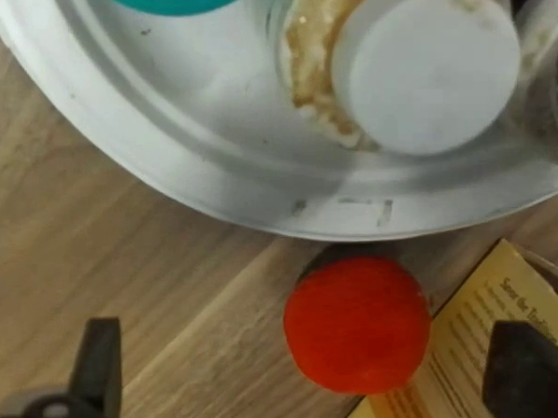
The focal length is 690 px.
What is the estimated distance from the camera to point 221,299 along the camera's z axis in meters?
0.24

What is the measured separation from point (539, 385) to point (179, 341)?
133 millimetres

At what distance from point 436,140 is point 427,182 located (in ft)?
0.32

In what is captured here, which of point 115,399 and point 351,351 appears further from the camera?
point 351,351

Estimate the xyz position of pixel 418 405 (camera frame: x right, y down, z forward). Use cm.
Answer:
(4.6, 6.7, 23.8)

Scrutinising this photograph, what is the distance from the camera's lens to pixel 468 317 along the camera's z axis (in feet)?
0.78

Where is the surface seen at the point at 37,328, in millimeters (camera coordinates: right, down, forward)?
(-86, 43, 233)

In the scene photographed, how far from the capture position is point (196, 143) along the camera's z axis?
196mm

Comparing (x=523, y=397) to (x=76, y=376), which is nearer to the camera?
(x=76, y=376)

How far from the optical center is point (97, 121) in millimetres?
185

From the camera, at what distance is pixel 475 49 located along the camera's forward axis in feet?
0.36

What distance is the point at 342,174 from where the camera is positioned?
211 millimetres

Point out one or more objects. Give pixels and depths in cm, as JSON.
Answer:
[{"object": "white cap", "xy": [425, 62], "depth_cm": 11.1}, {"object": "white plate", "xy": [193, 76], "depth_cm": 20.1}]

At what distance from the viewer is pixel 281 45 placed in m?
0.13

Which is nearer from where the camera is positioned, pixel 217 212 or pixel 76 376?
pixel 76 376

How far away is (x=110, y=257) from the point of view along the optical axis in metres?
0.23

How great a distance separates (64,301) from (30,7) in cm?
10.4

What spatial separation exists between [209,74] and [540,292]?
11.8cm
